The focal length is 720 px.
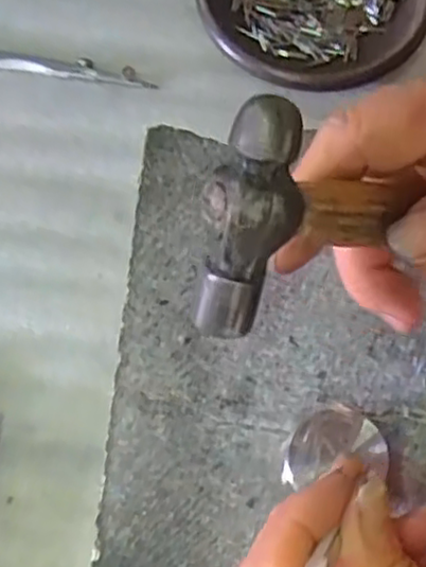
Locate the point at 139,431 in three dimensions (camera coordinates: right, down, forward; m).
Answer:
(-0.026, 0.052, 0.251)

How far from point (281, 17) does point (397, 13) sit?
5.8cm

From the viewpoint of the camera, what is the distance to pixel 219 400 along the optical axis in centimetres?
25.5

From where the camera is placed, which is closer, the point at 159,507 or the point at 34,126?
the point at 159,507

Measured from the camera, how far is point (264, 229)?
188mm

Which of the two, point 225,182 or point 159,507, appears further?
point 159,507

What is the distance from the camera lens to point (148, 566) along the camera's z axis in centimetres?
23.4

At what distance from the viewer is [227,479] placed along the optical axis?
245mm

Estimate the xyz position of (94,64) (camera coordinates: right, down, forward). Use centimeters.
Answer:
(-5.8, -10.7, 37.5)

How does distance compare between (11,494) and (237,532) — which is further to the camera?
(11,494)

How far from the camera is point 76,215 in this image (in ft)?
1.13

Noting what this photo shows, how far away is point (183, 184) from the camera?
287 millimetres

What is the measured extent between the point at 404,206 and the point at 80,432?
17.1 cm

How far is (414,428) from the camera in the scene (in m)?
0.25

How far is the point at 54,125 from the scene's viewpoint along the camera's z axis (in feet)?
1.19

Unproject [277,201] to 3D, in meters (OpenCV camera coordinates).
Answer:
(0.016, -0.020, 0.185)

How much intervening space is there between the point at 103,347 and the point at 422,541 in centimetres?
16.5

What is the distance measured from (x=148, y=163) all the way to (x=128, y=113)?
0.08 m

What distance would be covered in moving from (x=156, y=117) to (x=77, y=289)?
0.10 meters

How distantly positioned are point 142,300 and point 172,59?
6.16 inches

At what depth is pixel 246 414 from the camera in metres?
0.25

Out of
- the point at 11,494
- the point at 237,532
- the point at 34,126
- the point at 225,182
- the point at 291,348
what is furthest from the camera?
the point at 34,126

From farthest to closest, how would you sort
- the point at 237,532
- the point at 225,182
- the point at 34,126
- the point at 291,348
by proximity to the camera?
1. the point at 34,126
2. the point at 291,348
3. the point at 237,532
4. the point at 225,182
